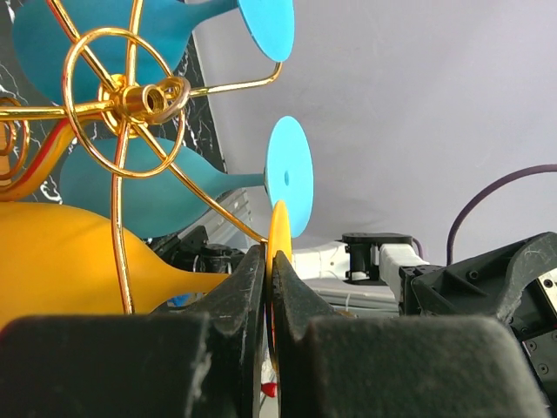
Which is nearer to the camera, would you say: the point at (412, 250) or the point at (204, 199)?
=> The point at (204, 199)
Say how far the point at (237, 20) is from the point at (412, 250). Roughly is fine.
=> ~54 centimetres
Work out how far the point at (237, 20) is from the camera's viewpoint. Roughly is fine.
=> ~67 centimetres
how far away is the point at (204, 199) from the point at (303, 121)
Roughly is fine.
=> ~57 centimetres
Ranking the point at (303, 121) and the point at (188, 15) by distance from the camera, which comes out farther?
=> The point at (303, 121)
